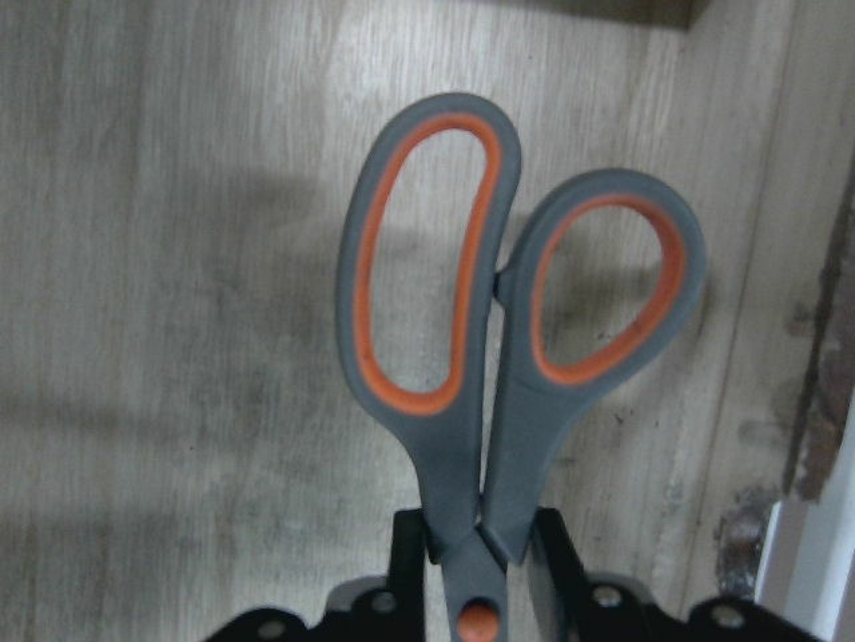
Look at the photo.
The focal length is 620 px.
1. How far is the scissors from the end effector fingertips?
About 19 millimetres
